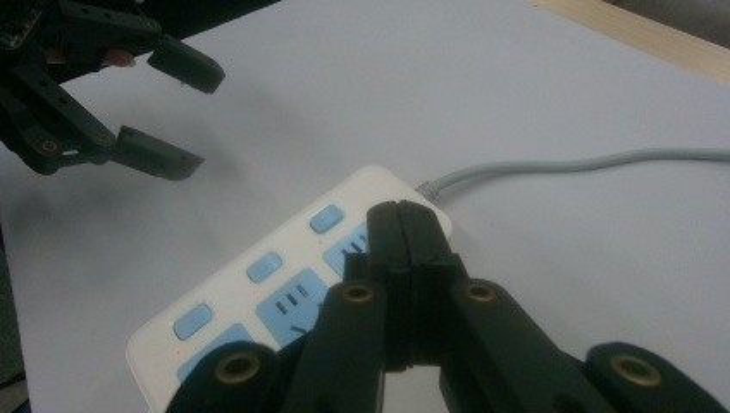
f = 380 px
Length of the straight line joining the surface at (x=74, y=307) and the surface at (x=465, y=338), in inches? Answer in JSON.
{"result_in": 9.7}
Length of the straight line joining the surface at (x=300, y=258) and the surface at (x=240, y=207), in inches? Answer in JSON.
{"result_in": 3.3}
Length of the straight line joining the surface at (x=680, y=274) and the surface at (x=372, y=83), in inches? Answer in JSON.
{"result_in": 9.9}
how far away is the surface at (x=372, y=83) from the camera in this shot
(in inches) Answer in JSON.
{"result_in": 12.8}
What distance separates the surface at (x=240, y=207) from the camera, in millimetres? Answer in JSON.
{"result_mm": 256}
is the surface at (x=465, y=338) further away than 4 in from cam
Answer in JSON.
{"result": false}
